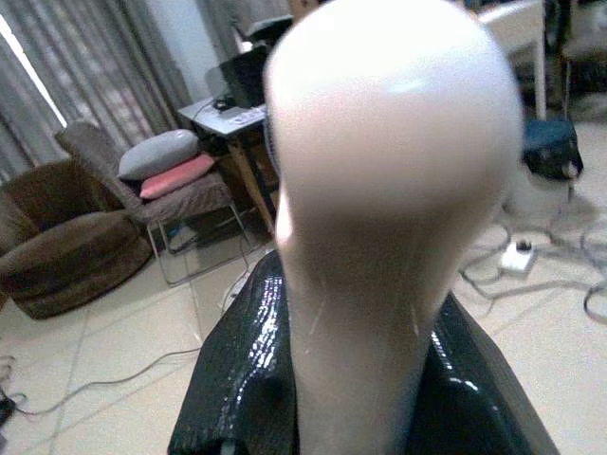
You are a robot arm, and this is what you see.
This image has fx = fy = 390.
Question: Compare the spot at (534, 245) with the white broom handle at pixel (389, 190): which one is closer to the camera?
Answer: the white broom handle at pixel (389, 190)

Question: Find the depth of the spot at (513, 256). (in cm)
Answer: 112.8 centimeters

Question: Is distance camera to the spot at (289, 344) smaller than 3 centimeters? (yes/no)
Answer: no

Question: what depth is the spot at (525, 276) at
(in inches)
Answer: 42.9 inches

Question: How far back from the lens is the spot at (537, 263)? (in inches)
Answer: 44.0 inches

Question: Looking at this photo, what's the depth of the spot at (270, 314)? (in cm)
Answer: 6.0 centimeters

